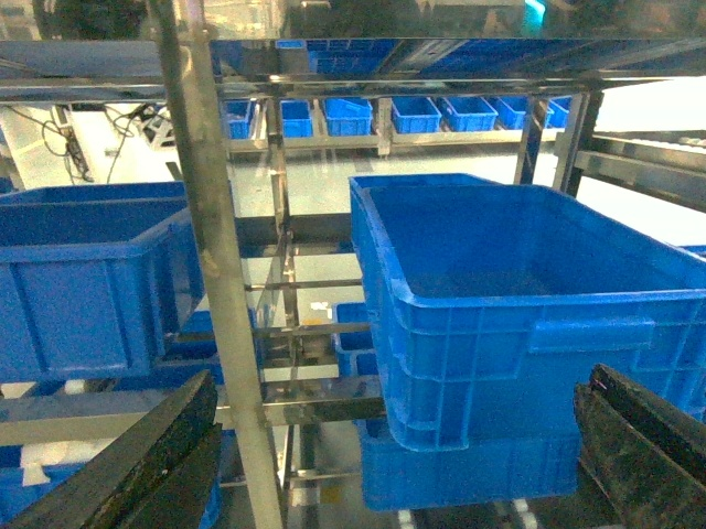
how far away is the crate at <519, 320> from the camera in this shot 36.2 centimeters
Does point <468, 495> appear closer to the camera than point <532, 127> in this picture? Yes
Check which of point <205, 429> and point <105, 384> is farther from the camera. Point <105, 384>
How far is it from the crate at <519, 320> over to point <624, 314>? 9.1 centimeters
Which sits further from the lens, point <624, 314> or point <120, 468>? Point <624, 314>
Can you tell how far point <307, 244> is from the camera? 121.6 centimeters
